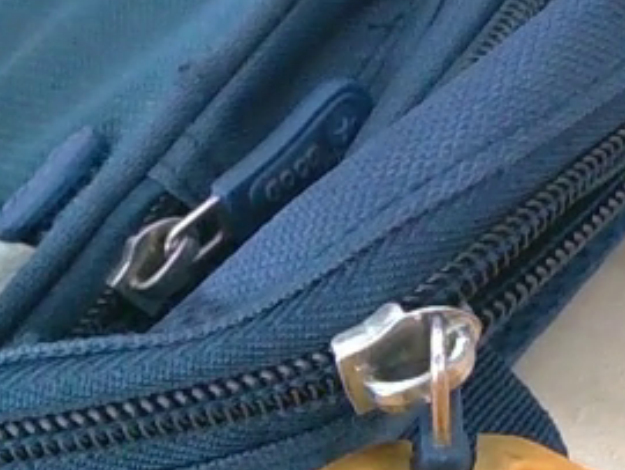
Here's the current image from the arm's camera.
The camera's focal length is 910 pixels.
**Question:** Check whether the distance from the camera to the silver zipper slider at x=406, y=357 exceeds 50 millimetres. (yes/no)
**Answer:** yes

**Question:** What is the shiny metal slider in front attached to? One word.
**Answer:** Zipper

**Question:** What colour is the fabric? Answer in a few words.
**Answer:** Dark blue

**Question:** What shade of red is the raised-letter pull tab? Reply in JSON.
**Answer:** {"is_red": false, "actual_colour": "blue"}

